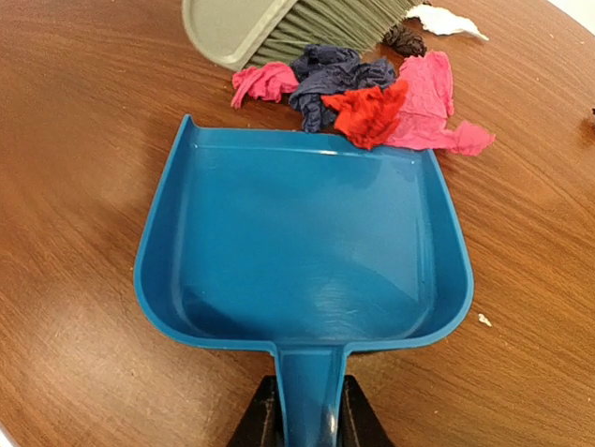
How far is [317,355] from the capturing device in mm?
84

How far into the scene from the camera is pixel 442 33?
205 mm

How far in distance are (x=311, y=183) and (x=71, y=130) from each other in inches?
5.98

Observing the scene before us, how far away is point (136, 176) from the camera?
0.15 metres

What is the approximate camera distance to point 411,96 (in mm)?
149

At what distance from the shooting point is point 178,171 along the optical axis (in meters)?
0.13

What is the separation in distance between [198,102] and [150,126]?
3.0 cm

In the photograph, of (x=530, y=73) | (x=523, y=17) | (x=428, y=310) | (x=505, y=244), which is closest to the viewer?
(x=428, y=310)

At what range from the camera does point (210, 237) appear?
0.13m

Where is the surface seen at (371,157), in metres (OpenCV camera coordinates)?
(0.036, -0.032, 0.149)

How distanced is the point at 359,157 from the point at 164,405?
0.14 m

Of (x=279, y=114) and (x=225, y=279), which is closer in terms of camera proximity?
(x=225, y=279)

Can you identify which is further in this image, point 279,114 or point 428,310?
point 279,114

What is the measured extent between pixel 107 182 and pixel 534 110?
29.1 centimetres

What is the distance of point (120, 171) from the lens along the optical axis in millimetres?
147

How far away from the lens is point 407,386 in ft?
0.38

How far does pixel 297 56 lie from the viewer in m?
0.16

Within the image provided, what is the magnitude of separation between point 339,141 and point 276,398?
0.378 ft

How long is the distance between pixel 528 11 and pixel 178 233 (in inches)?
17.89

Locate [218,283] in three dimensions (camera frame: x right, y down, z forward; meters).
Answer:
(-0.030, 0.023, 0.118)

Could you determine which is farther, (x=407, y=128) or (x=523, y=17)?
(x=523, y=17)

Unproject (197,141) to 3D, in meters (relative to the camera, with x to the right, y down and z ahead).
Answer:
(-0.049, -0.040, 0.148)

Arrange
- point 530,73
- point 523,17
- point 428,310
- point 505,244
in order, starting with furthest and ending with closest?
1. point 523,17
2. point 530,73
3. point 505,244
4. point 428,310
